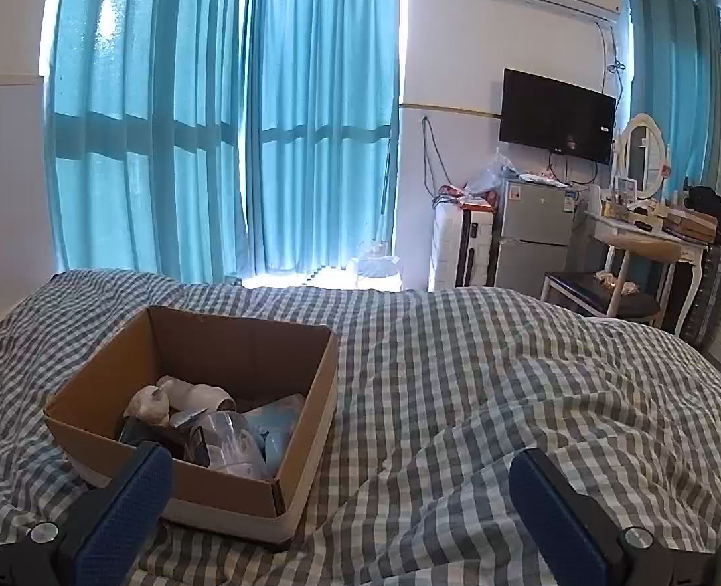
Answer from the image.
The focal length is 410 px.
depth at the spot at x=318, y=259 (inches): 106.1
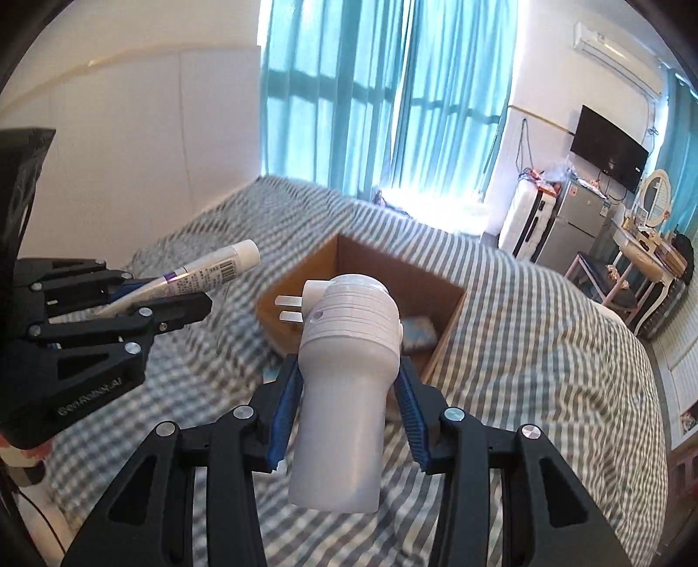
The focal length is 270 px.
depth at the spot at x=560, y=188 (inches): 59.7
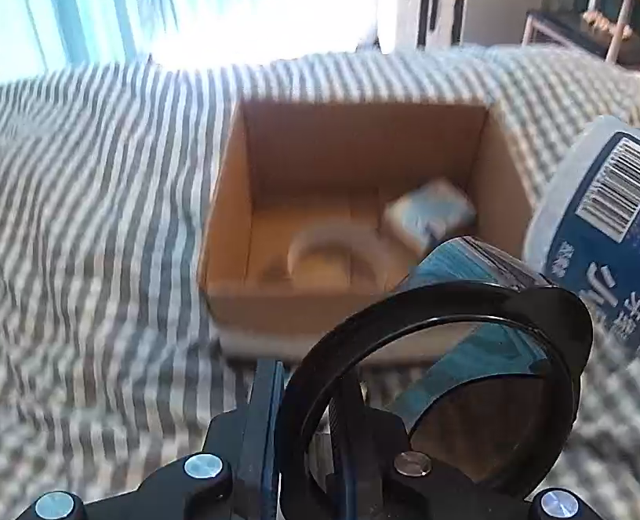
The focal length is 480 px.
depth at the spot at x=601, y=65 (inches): 19.8
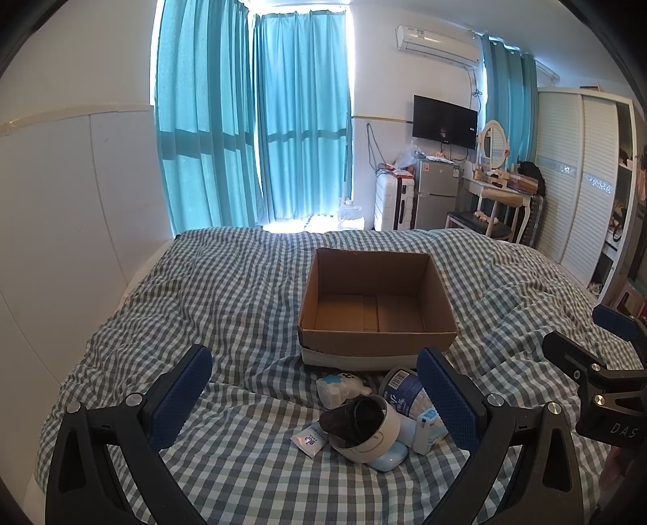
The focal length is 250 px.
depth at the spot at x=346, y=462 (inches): 8.3
